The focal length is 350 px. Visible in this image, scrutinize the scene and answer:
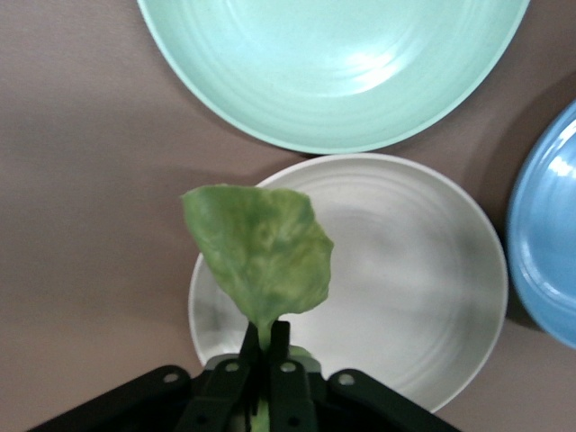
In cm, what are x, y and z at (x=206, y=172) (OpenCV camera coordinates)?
(-5.1, -2.9, 21.1)

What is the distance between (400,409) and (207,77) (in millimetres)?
166

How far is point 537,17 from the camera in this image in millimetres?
194

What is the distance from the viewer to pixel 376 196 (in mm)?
209

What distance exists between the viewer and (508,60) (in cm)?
19.9

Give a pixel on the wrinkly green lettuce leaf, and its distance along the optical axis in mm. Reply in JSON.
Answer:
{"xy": [263, 254], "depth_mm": 140}

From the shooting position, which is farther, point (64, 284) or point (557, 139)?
point (64, 284)

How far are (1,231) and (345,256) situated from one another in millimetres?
216

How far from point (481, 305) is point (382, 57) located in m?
0.165

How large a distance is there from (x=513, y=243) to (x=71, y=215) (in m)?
0.272

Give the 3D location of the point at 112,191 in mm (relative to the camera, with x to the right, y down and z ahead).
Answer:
(-109, -17, 212)

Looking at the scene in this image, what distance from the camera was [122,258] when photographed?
223 millimetres

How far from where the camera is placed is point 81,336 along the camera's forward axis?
23.6cm

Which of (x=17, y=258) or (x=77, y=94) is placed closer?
(x=77, y=94)

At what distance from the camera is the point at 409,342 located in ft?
0.790

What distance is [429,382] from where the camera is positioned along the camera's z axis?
236 mm

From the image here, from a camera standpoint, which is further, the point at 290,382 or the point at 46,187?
the point at 46,187

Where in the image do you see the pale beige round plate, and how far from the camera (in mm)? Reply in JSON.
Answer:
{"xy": [396, 289], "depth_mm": 232}

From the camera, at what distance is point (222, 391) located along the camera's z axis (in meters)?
0.100
